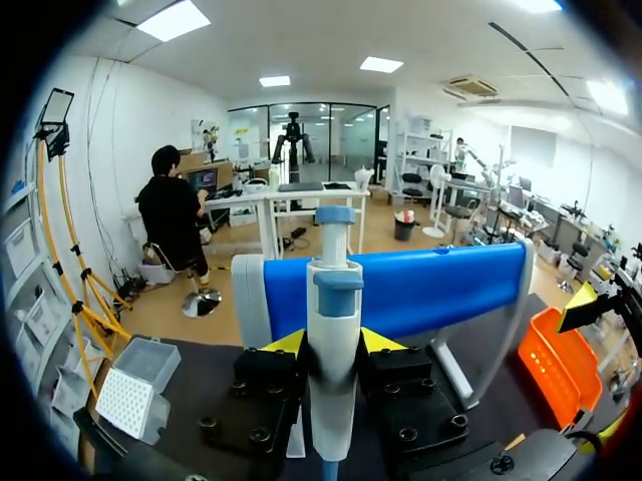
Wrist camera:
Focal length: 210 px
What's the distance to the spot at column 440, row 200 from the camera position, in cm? 256.6 cm
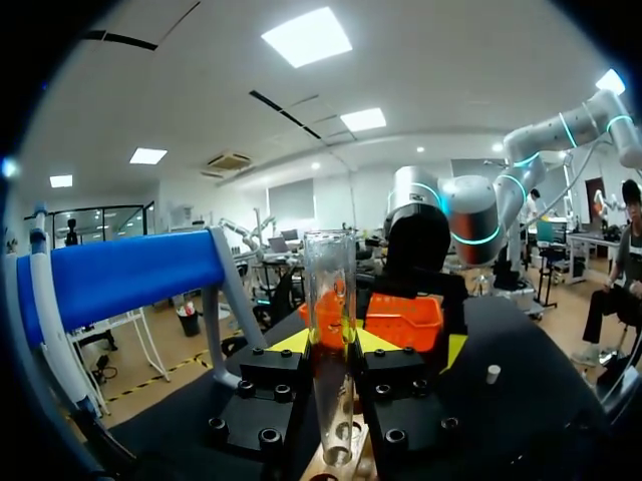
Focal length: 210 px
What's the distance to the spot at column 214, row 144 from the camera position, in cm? 275.2 cm
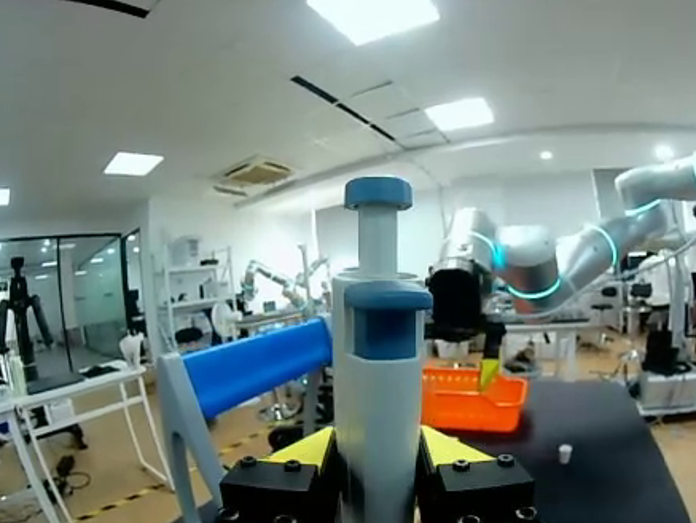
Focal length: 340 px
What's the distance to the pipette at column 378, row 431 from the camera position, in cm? 7.7 cm
